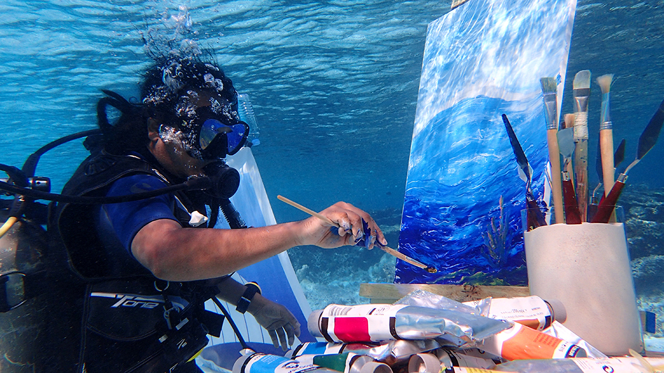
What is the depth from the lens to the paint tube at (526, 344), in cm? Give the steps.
Edge pixels: (484, 350), (579, 346)
Actual span across the line of sight ≈ 11.8 cm
Span in pixels = √((579 − 484)² + (350 − 346)²) = 95 px
Focal length ≈ 410 px
Distance from the camera = focal length × actual span ÷ span in pixels = 410 × 11.8 ÷ 95 = 50.9 cm
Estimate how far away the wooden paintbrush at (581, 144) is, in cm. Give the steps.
Edge pixels: (581, 70), (581, 221)
Actual span across the line of sight ≈ 23.2 cm
Span in pixels = 221 − 70 = 151 px
Distance from the camera = focal length × actual span ÷ span in pixels = 410 × 23.2 ÷ 151 = 63.0 cm
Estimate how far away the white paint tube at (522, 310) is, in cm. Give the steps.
Edge pixels: (490, 303), (565, 320)
Actual span across the line of sight ≈ 11.2 cm
Span in pixels = √((565 − 490)² + (320 − 303)²) = 77 px
Distance from the camera = focal length × actual span ÷ span in pixels = 410 × 11.2 ÷ 77 = 59.6 cm
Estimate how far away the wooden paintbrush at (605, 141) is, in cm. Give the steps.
Edge pixels: (604, 74), (607, 194)
Actual span across the line of sight ≈ 18.4 cm
Span in pixels = √((607 − 604)² + (194 − 74)²) = 120 px
Distance from the camera = focal length × actual span ÷ span in pixels = 410 × 18.4 ÷ 120 = 62.9 cm
